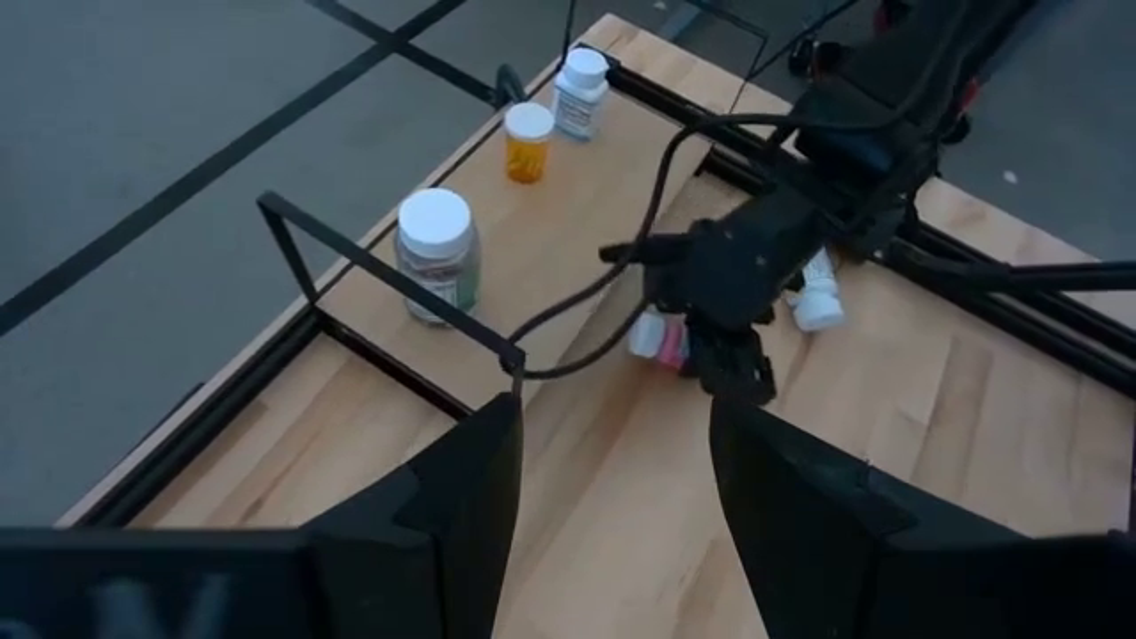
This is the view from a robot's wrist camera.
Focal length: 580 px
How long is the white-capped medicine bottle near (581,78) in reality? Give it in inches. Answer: around 3.2 inches
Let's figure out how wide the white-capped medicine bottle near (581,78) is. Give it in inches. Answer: around 1.9 inches
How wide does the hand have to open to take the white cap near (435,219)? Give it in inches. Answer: around 1.9 inches
